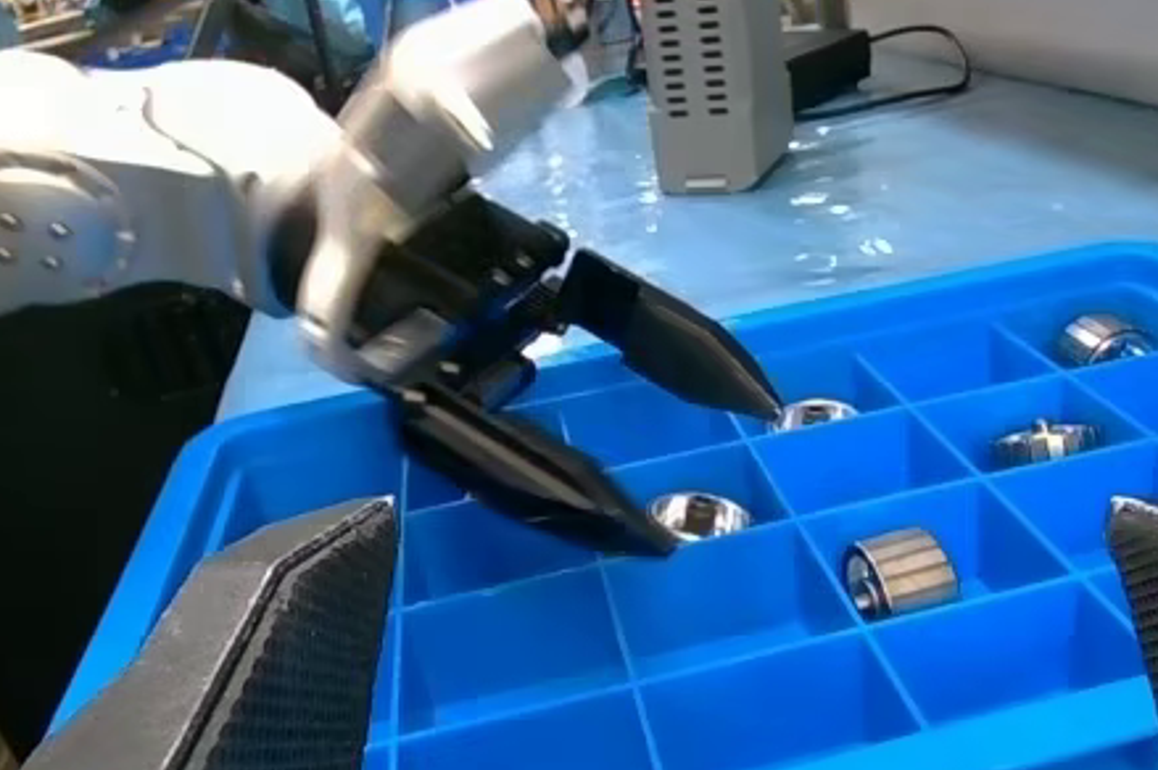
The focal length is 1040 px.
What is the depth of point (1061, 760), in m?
0.183
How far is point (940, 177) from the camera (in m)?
0.719
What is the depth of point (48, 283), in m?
0.288
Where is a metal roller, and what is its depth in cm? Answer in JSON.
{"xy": [895, 570], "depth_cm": 26.7}
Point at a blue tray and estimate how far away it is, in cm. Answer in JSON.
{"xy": [702, 726], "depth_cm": 24.2}
